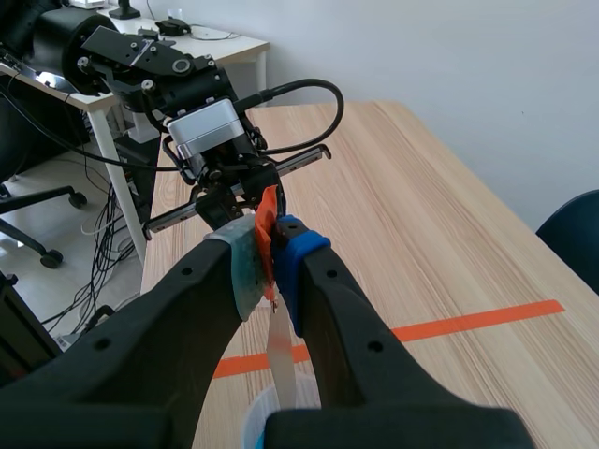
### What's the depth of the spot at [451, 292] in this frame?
The spot at [451, 292] sits about 19.5 inches away.

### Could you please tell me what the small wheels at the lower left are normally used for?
Rolling a chair across the floor.

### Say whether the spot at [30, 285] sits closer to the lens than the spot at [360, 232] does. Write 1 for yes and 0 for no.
0

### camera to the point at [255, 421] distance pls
That's 11.7 inches.

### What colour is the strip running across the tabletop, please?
The strip is orange.

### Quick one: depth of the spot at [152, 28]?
That's 55.6 inches.

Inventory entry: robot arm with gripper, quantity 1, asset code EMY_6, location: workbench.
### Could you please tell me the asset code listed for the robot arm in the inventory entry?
EMY_6

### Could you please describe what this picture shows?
A black gripper with teal and blue fingertips reaches over a light wooden table marked with an orange strip, with another black robot arm facing it and a desk, cables and chair parts in the background.

